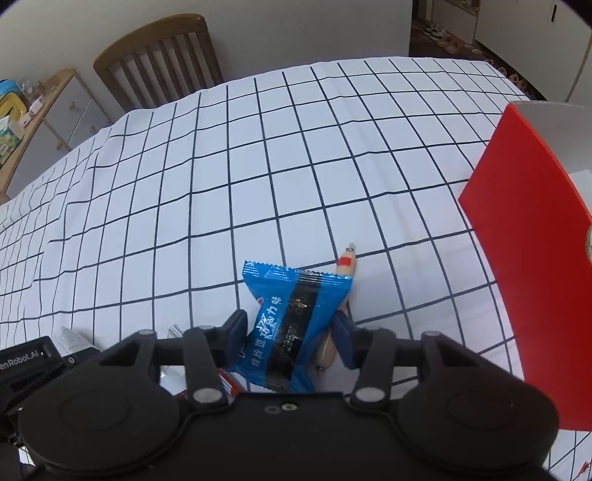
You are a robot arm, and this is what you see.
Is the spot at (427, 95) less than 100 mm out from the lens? No.
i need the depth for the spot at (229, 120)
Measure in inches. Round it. Estimated at 11 in.
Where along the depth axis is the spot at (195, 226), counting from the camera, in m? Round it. It's about 0.22 m away.
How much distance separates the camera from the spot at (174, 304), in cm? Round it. Roughly 19 cm.
